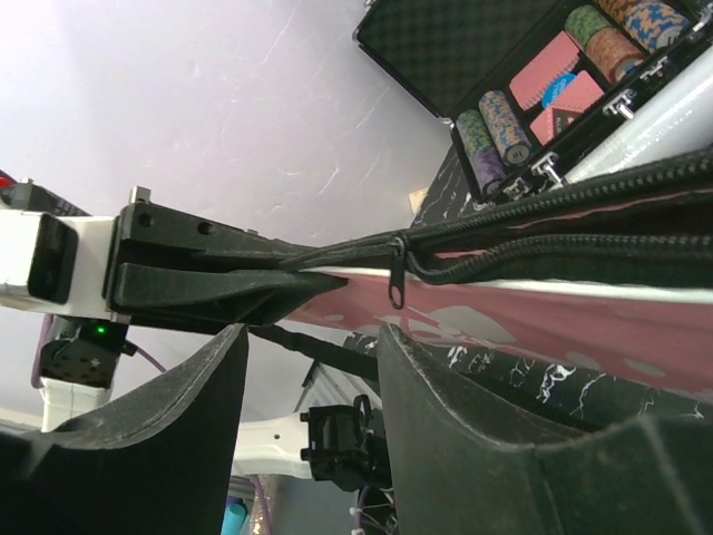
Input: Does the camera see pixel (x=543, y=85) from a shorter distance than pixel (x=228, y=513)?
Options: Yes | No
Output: Yes
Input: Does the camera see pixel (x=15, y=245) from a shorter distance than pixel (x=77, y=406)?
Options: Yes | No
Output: Yes
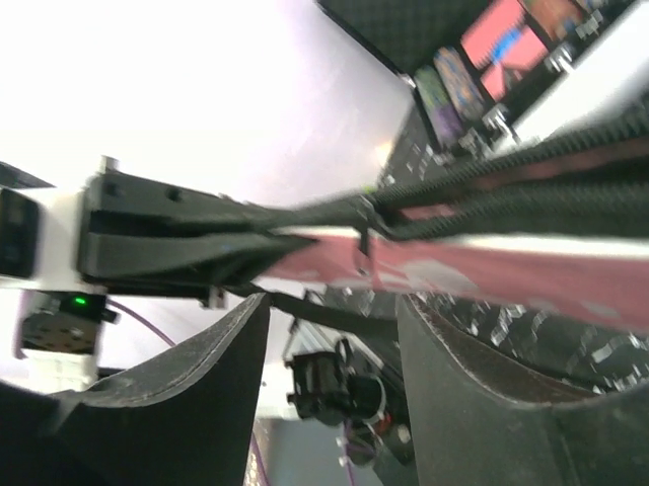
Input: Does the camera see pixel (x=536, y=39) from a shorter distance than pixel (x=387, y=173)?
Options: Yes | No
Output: Yes
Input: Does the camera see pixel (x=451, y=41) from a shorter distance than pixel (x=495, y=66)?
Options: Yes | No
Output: No
